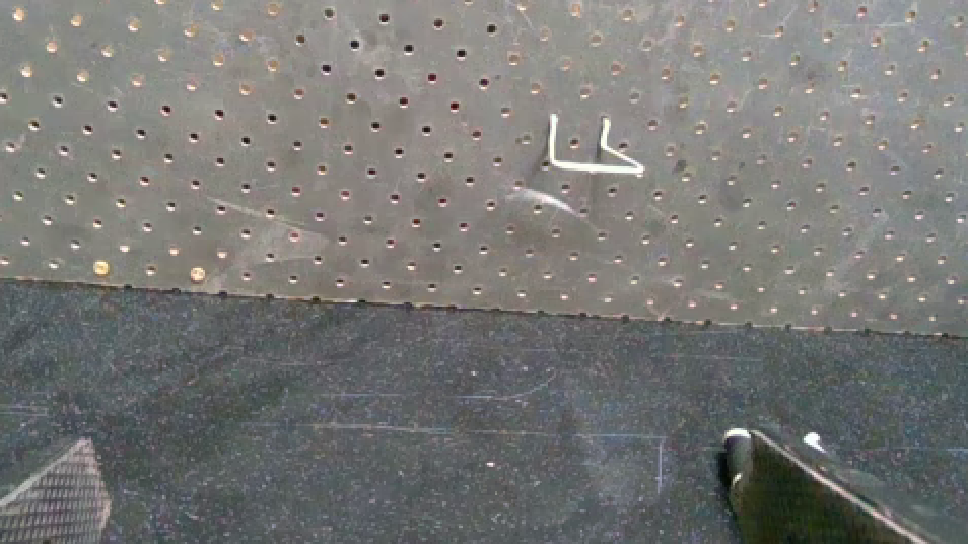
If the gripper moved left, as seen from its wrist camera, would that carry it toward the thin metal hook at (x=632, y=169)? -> no
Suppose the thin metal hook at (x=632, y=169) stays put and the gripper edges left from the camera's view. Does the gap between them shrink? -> no
